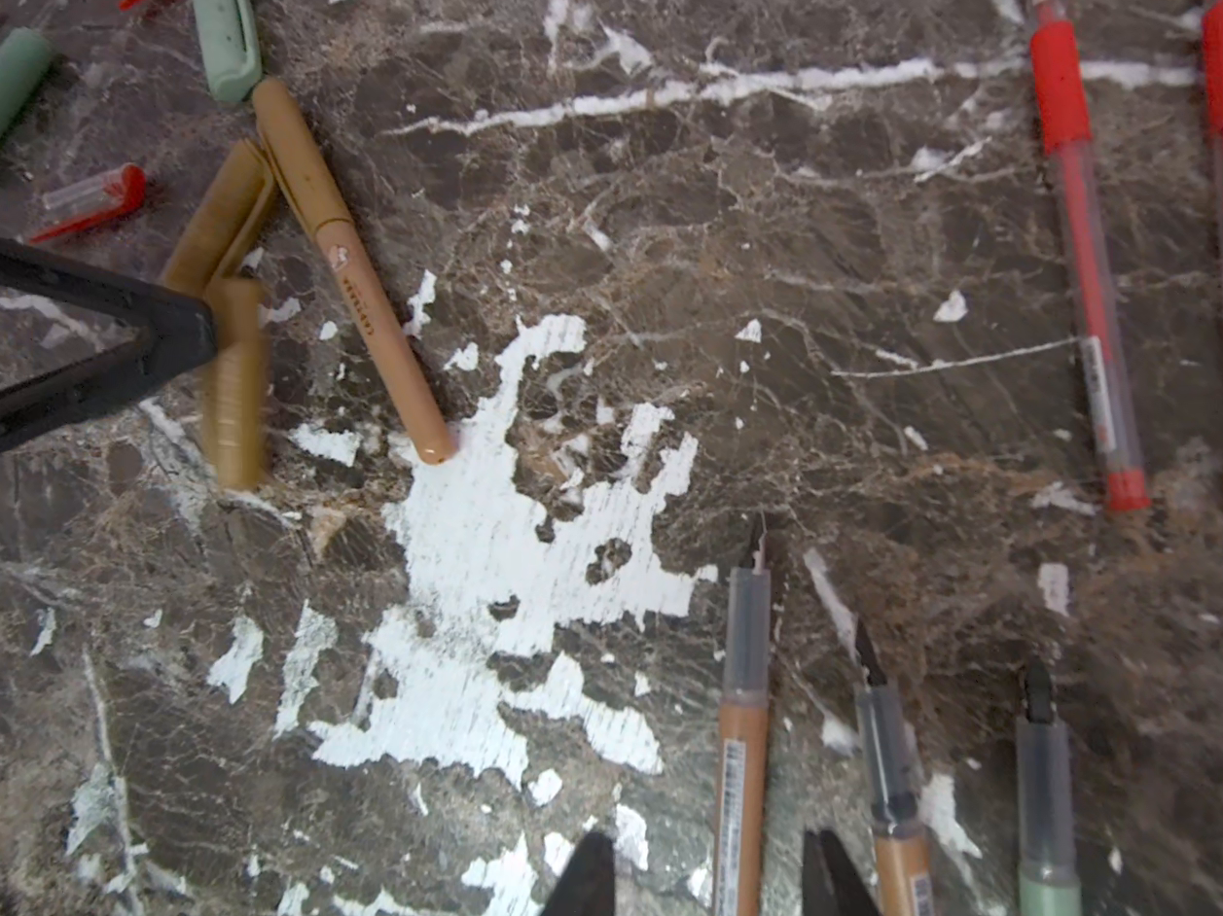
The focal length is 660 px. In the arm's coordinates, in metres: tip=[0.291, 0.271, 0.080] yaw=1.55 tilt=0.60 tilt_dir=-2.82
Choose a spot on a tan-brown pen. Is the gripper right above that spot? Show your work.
Tan-brown pen: pixel (750, 585)
Where the gripper would land: (763, 696)
Offset right in the image ≈ -0.003 m
Offset up in the image ≈ 0.024 m
Image right, in the arm's axes = (cos(yaw), sin(yaw)) = (cos(1.55), sin(1.55)) = (0.021, 1.000)
Image up, in the arm's axes = (-sin(yaw), cos(yaw)) = (-1.000, 0.021)
Move = offset right * image right + offset up * image up = -0.003 * (0.021, 1.000) + 0.024 * (-1.000, 0.021) = (-0.024, -0.002) m
New position = tip + move = (0.291, 0.271) + (-0.024, -0.002) = (0.267, 0.269) m
Length of the move = sqrt((-0.024)^2 + (-0.002)^2) = 0.024 m
Lined up (within 0.02 m)? 0.024 >= 0.02, so no
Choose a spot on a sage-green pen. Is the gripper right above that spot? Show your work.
Sage-green pen: pixel (1049, 853)
Where the gripper would land: (763, 696)
Offset right in the image ≈ 0.062 m
Offset up in the image ≈ -0.027 m
Image right, in the arm's axes = (cos(yaw), sin(yaw)) = (cos(1.55), sin(1.55)) = (0.021, 1.000)
Image up, in the arm's axes = (-sin(yaw), cos(yaw)) = (-1.000, 0.021)
Move = offset right * image right + offset up * image up = 0.062 * (0.021, 1.000) + (-0.027) * (-1.000, 0.021) = (0.028, 0.061) m
New position = tip + move = (0.291, 0.271) + (0.028, 0.061) = (0.319, 0.332) m
Length of the move = sqrt(0.028^2 + 0.061^2) = 0.067 m
Lined up (within 0.02 m)? 0.067 >= 0.02, so no
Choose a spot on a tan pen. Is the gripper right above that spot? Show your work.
Tan pen: pixel (296, 160)
Where the gripper would land: (763, 696)
Offset right in the image ≈ -0.150 m
Offset up in the image ≈ 0.144 m
Image right, in the arm's axes = (cos(yaw), sin(yaw)) = (cos(1.55), sin(1.55)) = (0.021, 1.000)
Image up, in the arm's axes = (-sin(yaw), cos(yaw)) = (-1.000, 0.021)
Move = offset right * image right + offset up * image up = -0.150 * (0.021, 1.000) + 0.144 * (-1.000, 0.021) = (-0.147, -0.147) m
New position = tip + move = (0.291, 0.271) + (-0.147, -0.147) = (0.144, 0.124) m
Length of the move = sqrt((-0.147)^2 + (-0.147)^2) = 0.208 m
Lined up (within 0.02 m)? 0.208 >= 0.02, so no
